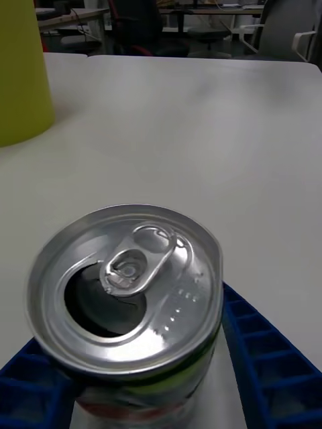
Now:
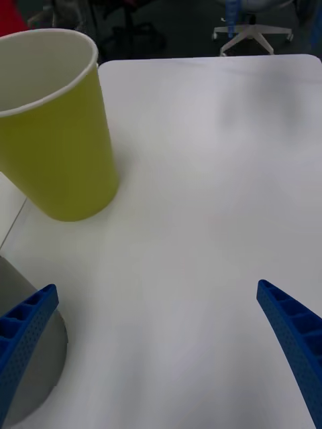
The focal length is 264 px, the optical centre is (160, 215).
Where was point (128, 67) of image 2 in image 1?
[116, 58]
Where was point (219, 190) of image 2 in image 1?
[171, 140]
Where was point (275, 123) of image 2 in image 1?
[259, 98]
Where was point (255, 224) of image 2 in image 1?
[209, 172]
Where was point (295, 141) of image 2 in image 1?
[280, 110]
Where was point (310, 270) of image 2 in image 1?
[281, 227]
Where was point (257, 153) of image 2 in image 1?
[231, 116]
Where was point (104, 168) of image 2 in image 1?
[20, 78]
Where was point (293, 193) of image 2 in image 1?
[270, 149]
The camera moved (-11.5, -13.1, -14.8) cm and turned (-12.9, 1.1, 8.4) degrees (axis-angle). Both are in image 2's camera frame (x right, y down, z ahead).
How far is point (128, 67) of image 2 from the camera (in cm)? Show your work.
In image 1: (116, 58)
Lens distortion: small
Without the rotation = (116, 58) rotated by (12.9, -1.1, -8.4) degrees = (71, -27)
Parallax in y = -27 - 67 = -94 px
Pixels from centre = -27 - 215 = -242 px
Depth = (focal length · move down - pixels from centre · move ahead) / parallax = (264 · (-13.1) - (-242) · (-14.8)) / (-94) = (-3458.4 - 3581.6) / (-94) = -7040 / (-94) = 74.9 cm
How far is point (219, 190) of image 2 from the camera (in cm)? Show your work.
In image 1: (171, 140)
Lens distortion: small
Without the rotation = (171, 140) rotated by (12.9, -1.1, -8.4) degrees = (150, 70)
Parallax in y = 70 - 190 = -120 px
Pixels from centre = 70 - 215 = -145 px
Depth = (focal length · move down - pixels from centre · move ahead) / parallax = (264 · (-13.1) - (-145) · (-14.8)) / (-120) = (-3458.4 - 2146) / (-120) = -5604.4 / (-120) = 46.7 cm
